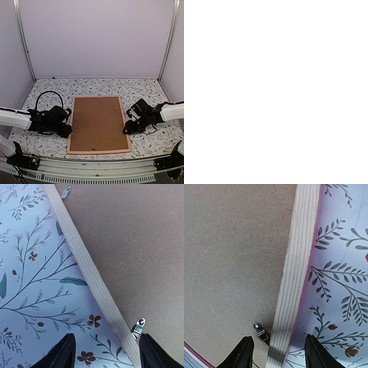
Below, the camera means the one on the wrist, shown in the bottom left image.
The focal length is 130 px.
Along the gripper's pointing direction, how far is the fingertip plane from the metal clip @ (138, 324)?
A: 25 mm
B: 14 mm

A

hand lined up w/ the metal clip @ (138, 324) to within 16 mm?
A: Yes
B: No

B

